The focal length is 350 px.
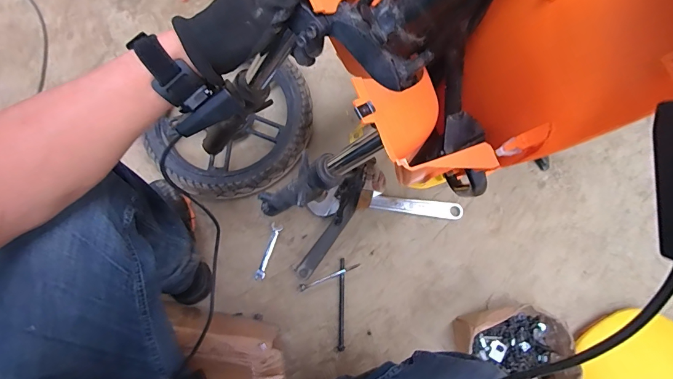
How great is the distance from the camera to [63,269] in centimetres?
34.3

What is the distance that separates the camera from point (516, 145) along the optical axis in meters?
0.29

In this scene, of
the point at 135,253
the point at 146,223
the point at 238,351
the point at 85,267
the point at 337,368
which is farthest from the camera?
the point at 337,368

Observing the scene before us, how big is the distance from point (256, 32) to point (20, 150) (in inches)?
7.92

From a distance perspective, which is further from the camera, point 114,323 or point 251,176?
point 251,176

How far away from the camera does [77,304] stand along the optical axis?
0.35 metres

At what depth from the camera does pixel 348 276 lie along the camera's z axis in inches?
30.37

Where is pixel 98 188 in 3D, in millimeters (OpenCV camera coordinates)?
(-240, -1, 355)

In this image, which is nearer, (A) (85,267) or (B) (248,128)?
(A) (85,267)

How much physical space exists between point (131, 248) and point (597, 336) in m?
0.84

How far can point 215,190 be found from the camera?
74.6cm

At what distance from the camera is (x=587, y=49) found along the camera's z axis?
274mm

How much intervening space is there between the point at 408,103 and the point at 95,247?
1.115 feet

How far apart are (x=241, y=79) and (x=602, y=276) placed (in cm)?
85.0

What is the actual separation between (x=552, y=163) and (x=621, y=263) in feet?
0.85

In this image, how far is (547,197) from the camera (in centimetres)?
82.6

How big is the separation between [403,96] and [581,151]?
757mm

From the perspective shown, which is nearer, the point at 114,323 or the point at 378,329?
the point at 114,323

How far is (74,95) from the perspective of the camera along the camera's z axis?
11.10 inches

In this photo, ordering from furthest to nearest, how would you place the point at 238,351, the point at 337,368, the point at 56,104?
the point at 337,368
the point at 238,351
the point at 56,104

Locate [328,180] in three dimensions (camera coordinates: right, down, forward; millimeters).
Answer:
(-11, -11, 449)

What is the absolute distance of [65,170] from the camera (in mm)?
283

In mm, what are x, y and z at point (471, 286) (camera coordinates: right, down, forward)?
(298, 214, 777)
